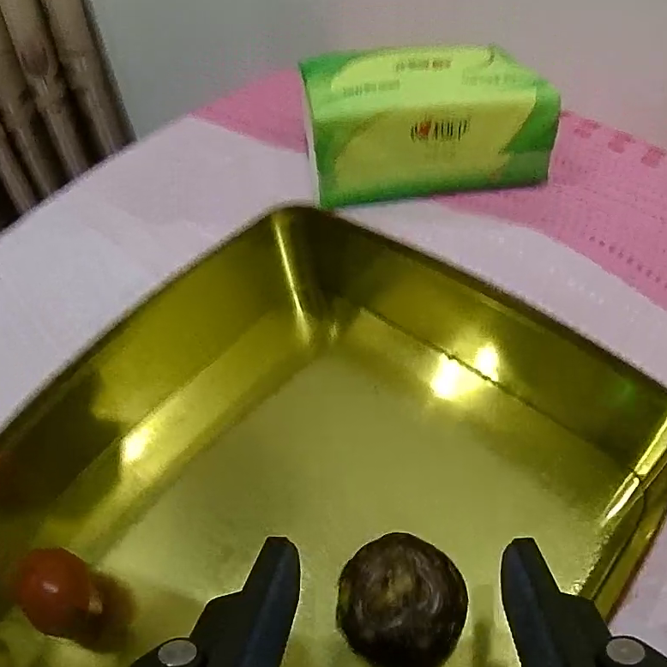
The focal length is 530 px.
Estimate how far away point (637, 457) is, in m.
0.167
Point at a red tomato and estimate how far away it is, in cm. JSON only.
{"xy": [57, 591], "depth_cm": 13.9}
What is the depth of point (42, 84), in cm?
66.4
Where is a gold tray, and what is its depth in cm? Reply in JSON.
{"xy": [323, 387], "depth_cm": 20.5}
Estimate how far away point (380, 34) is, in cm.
38.8
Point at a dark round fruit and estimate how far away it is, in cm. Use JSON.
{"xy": [399, 596], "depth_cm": 13.5}
